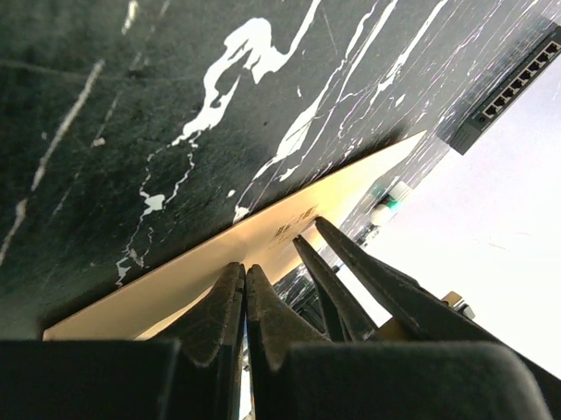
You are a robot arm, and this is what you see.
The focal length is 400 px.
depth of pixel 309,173 14.1 centimeters.
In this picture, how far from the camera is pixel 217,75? 6.1 centimeters.
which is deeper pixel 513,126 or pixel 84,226 Pixel 513,126.
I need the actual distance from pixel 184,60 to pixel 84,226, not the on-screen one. 3.1 centimeters.
